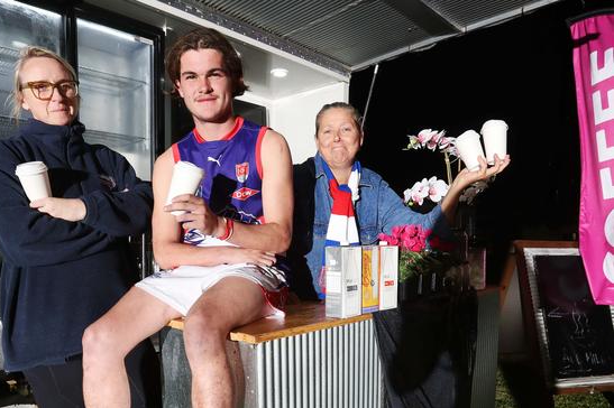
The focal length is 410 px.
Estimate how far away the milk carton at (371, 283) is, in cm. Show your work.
Endpoints: (370, 245), (370, 313)
Actual span ≈ 22.4 cm
Span in the image = 313 - 245 = 68 px
Depth = focal length × actual span / span in the image = 410 × 22.4 / 68 = 135.1 cm
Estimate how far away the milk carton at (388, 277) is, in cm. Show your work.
Endpoints: (389, 245), (388, 310)
Actual span ≈ 22.2 cm
Span in the image = √((389 - 388)² + (310 - 245)²) = 65 px
Depth = focal length × actual span / span in the image = 410 × 22.2 / 65 = 140.0 cm
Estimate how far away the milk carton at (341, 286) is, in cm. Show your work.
Endpoints: (343, 246), (343, 318)
Actual span ≈ 22.3 cm
Span in the image = 318 - 246 = 72 px
Depth = focal length × actual span / span in the image = 410 × 22.3 / 72 = 127.0 cm
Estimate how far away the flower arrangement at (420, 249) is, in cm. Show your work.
Endpoints: (398, 277), (455, 248)
Actual span ≈ 24.9 cm
Span in the image = √((455 - 398)² + (277 - 248)²) = 64 px
Depth = focal length × actual span / span in the image = 410 × 24.9 / 64 = 159.5 cm
